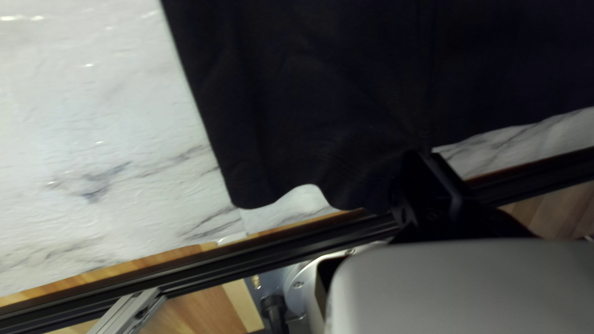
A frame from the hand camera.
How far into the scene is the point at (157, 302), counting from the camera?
24.6 centimeters.

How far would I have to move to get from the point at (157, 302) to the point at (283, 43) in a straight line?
20.8 centimeters.

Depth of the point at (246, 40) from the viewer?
15.5 centimeters.

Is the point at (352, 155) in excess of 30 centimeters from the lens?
No.

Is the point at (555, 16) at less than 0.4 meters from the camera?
Yes.

